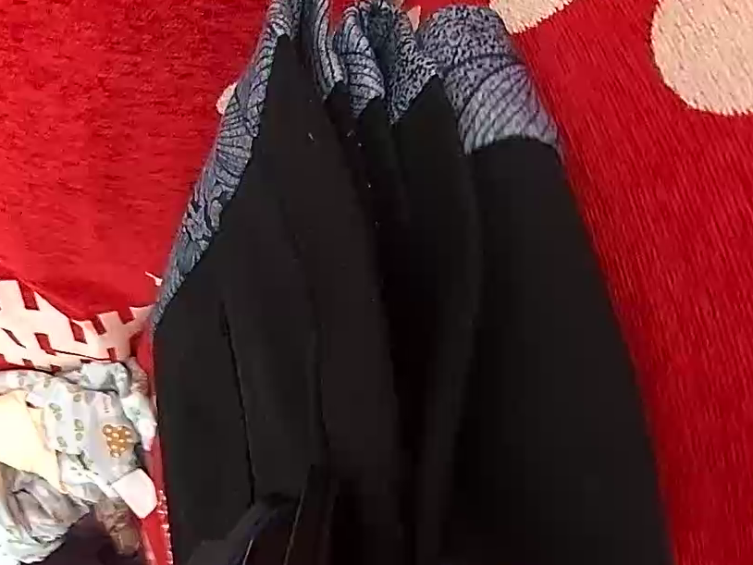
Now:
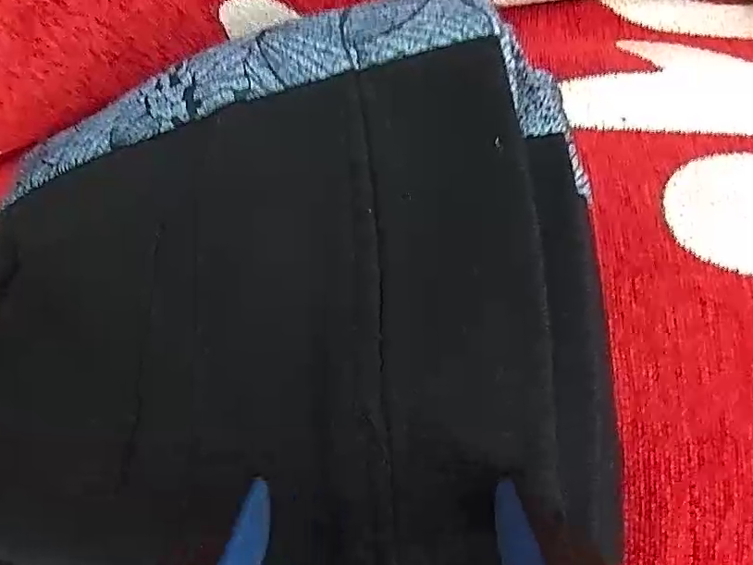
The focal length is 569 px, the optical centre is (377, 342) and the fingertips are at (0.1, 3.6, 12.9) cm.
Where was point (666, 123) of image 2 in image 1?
out of view
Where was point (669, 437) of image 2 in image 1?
[744, 392]
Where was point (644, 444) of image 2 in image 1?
[715, 409]
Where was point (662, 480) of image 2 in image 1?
[747, 453]
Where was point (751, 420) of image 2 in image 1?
out of view
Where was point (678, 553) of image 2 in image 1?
out of view
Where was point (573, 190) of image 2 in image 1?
[464, 149]
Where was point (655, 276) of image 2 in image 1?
[677, 172]
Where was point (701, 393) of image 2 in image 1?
out of view
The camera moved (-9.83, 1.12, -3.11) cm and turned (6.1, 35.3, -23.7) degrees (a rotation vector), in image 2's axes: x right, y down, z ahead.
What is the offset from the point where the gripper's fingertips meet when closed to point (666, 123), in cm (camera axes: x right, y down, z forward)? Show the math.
Same point in image 1: out of view, so can't triangulate
Depth ~ 19.6 cm
Right of the camera ~ 11.7 cm
Down from the camera ~ -8.9 cm
Offset = (right, down, depth) - fingertips = (11.7, -8.9, 19.6) - (0.1, 3.6, 12.9) = (11.6, -12.5, 6.7) cm
If I closed now, would that point be between the fingertips? no
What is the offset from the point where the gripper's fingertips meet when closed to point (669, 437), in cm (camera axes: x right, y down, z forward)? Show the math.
Same point in image 1: (744, 392)
Lens distortion: large, but it mostly cancels out here
Without the rotation = (744, 392) rotated by (-6.1, -35.3, 23.7) degrees = (309, 501)
Disparity in x = 309 - 669 = -360 px
Pixels from centre = 309 - 377 = -68 px
Depth = (focal length * move right - pixels from centre * move ahead) / disparity = (569 * (-9.83) - (-68) * (-3.11)) / (-360) = (-5593.27 - 211.48) / (-360) = -5804.75 / (-360) = 16.1 cm
Right of the camera ~ 9.2 cm
Down from the camera ~ 3.0 cm
Offset = (right, down, depth) - fingertips = (9.2, 3.0, 16.1) - (0.1, 3.6, 12.9) = (9.1, -0.6, 3.2) cm
If I closed now, would that point be between the fingertips? no
